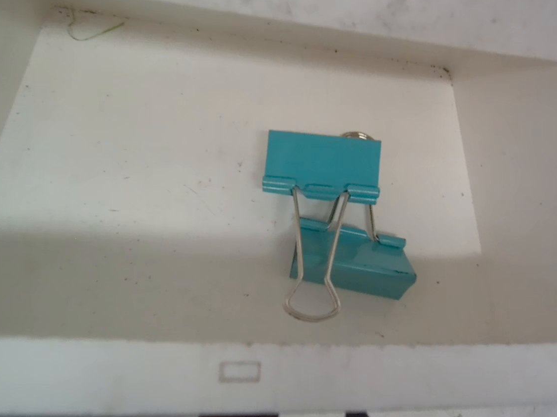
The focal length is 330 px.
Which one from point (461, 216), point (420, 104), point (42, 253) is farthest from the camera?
point (420, 104)

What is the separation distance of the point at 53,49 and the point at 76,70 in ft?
0.05

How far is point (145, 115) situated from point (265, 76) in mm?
62

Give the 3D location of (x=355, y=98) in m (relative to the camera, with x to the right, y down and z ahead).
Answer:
(0.043, -0.055, 0.184)

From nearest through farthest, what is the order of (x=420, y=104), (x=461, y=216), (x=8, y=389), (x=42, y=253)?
(x=8, y=389)
(x=42, y=253)
(x=461, y=216)
(x=420, y=104)

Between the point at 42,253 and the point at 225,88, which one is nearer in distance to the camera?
the point at 42,253

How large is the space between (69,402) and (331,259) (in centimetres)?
9.2

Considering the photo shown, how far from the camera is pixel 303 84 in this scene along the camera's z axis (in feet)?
0.60

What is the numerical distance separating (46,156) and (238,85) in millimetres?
91

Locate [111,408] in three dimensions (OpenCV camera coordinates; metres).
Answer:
(-0.034, 0.039, 0.070)

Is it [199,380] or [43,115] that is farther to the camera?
[43,115]

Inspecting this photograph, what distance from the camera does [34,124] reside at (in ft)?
0.53

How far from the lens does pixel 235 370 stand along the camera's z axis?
0.07 m

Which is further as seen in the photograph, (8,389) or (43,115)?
(43,115)

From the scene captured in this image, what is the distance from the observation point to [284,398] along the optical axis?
7.1 centimetres

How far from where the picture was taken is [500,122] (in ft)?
0.50

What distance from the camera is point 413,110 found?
0.18 metres

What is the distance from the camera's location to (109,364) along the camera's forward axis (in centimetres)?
7.2

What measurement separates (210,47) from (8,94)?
0.09 meters

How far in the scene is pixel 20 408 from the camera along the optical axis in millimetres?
70

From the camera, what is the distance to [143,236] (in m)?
0.15

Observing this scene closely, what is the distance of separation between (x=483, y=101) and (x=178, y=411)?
0.18 m

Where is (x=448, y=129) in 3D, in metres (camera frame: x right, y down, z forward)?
(0.096, -0.041, 0.183)
